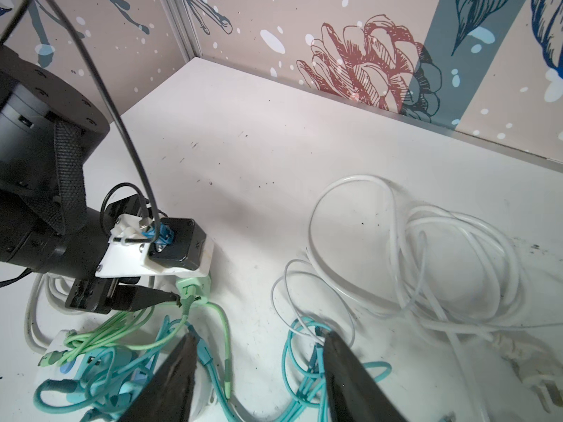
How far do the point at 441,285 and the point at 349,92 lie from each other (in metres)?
0.351

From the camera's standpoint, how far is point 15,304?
30.7 cm

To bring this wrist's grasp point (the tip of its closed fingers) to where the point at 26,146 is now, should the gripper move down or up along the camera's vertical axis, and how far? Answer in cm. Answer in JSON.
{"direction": "up", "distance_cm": 8.4}

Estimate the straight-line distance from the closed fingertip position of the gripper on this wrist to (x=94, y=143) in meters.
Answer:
0.160

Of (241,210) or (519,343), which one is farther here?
(241,210)

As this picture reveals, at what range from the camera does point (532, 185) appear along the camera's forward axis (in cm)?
32.5

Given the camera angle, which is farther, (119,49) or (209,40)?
(209,40)

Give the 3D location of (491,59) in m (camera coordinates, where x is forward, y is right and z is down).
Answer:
(0.331, 0.271, -0.185)

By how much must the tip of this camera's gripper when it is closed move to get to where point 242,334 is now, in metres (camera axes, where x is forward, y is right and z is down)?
(0.172, -0.035, 0.082)

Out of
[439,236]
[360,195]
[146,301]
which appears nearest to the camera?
[146,301]

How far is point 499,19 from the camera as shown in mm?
303

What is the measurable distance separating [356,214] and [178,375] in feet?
0.955

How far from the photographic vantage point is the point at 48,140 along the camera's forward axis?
0.128 metres

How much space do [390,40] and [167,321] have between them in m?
0.472

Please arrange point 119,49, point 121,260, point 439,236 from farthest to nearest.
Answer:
1. point 119,49
2. point 439,236
3. point 121,260

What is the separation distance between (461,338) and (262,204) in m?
0.259

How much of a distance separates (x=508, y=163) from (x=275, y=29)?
0.440 meters

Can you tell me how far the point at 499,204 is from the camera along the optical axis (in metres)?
0.316

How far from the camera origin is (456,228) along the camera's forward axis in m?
0.305

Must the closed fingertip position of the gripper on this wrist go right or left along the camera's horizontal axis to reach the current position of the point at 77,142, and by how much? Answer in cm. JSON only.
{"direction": "left", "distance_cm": 12.0}

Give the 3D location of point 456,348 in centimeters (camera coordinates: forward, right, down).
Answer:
(23.2, 15.8, 11.7)

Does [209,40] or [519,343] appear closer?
[519,343]

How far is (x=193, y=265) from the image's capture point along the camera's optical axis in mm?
169

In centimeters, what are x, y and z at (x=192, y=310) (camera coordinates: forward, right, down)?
(28.4, -11.0, 11.5)

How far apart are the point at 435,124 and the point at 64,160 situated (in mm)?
496

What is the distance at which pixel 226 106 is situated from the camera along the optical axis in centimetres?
47.6

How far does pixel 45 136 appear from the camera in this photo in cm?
12.7
